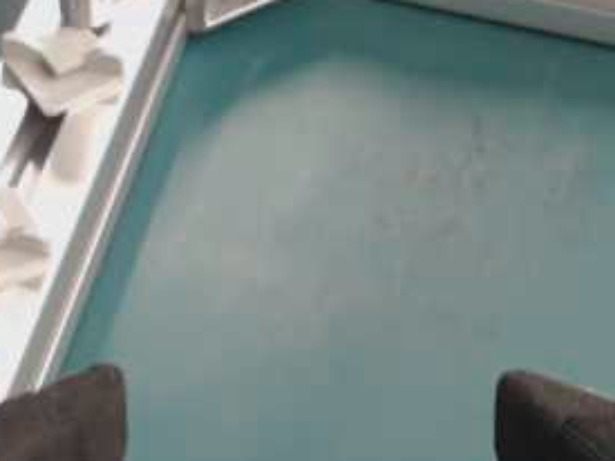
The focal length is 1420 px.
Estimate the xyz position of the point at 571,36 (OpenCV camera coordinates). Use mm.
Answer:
(66, -48, 360)

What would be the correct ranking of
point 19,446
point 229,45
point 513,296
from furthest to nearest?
point 229,45 > point 513,296 > point 19,446

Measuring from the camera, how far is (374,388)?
291 millimetres

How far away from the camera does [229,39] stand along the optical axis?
350 mm

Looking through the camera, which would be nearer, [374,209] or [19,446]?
[19,446]

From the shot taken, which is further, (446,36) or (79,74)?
(446,36)

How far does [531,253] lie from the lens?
0.317 m

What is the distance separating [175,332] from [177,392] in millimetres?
15

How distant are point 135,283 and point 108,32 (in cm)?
5.3

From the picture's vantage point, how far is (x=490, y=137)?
0.338 metres

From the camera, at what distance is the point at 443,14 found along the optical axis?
363mm

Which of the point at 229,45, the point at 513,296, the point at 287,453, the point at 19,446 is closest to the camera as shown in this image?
the point at 19,446

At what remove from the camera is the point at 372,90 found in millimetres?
344

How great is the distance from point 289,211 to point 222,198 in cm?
1.5

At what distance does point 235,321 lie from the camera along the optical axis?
0.299 metres

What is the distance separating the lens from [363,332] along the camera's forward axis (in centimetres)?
30.0

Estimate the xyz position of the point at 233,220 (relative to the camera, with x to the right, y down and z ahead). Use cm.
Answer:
(-1.6, -0.2, 31.6)

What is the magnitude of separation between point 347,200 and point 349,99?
3.1cm

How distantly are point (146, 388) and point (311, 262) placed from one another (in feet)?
0.158

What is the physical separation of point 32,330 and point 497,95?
140mm

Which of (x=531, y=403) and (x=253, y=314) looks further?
(x=253, y=314)

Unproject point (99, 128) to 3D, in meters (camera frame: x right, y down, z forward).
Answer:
(-0.043, -0.021, 0.293)

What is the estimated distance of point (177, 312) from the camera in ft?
0.981
